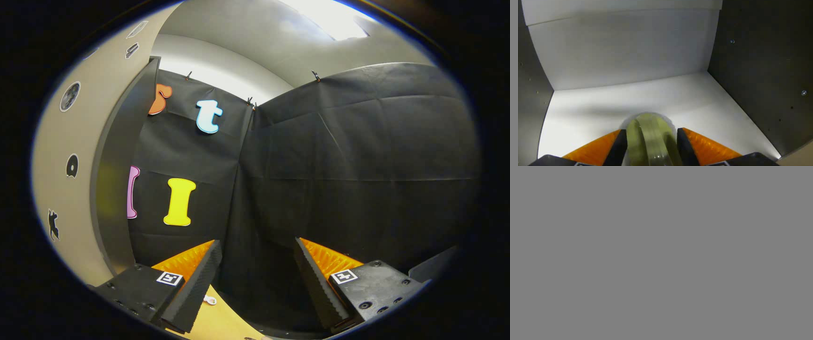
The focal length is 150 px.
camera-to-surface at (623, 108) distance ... 11.1 inches
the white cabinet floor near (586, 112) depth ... 10.3 inches
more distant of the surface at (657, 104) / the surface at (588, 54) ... the surface at (657, 104)
